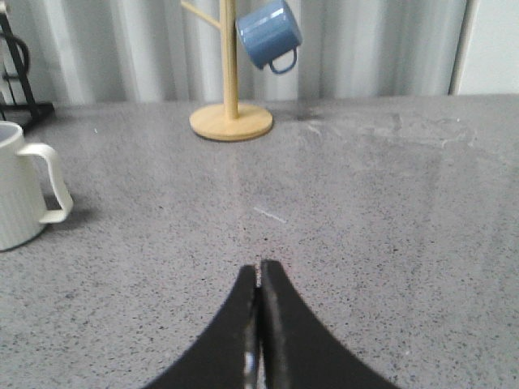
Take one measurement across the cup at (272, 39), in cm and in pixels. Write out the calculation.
Physical size: about 7.6 cm
Endpoints: (247, 52), (298, 26)
Apparent size = sqrt((298 - 247)^2 + (52 - 26)^2) = 57 px
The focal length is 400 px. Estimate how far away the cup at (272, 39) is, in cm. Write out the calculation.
Depth = focal length * physical size / apparent size = 400 * 7.6 / 57 = 53.3 cm
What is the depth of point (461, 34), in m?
0.689
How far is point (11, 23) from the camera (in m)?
0.686
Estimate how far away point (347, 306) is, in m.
0.295
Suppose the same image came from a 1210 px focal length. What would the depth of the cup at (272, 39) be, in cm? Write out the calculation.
Depth = focal length * physical size / apparent size = 1210 * 7.6 / 57 = 161.3 cm
